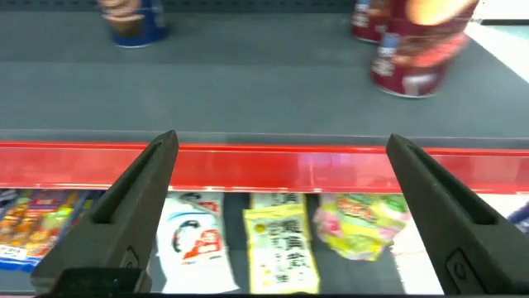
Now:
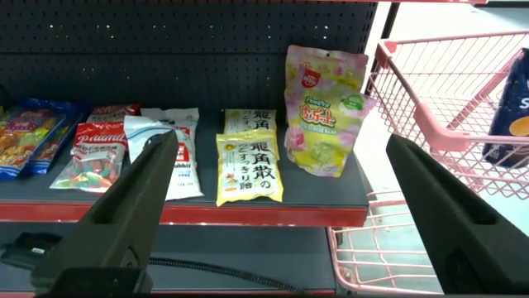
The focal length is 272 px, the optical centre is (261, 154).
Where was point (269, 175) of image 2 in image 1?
[303, 264]
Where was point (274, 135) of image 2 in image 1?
[304, 210]
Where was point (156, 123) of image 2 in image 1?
[185, 206]
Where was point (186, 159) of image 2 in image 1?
[218, 248]
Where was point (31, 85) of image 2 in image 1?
hidden
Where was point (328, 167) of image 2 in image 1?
[363, 253]
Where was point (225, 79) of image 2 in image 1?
hidden
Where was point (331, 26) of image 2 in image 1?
hidden
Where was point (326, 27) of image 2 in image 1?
hidden
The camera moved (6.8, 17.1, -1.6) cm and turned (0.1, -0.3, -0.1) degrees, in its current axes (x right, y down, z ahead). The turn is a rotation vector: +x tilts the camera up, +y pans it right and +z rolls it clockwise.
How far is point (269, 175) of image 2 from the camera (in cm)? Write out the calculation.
Match in image 1: (303, 264)
Lens distortion: small
Without the rotation = (303, 264) rotated by (-0.1, 0.3, 0.1) degrees = (304, 265)
Parallax in y = 265 - 175 = 90 px
Pixels from centre = 265 - 154 = 111 px
Depth = (focal length * move down - pixels from centre * move ahead) / parallax = (272 * 17.1 - 111 * (-1.6)) / 90 = (4651.2 - (-177.6)) / 90 = 4828.8 / 90 = 53.7 cm
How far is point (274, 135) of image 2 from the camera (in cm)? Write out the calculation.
Match in image 1: (304, 210)
Lens distortion: small
Without the rotation = (304, 210) rotated by (-0.1, 0.3, 0.1) degrees = (305, 211)
Parallax in y = 211 - 135 = 76 px
Pixels from centre = 211 - 154 = 57 px
Depth = (focal length * move down - pixels from centre * move ahead) / parallax = (272 * 17.1 - 57 * (-1.6)) / 76 = (4651.2 - (-91.2)) / 76 = 4742.4 / 76 = 62.4 cm
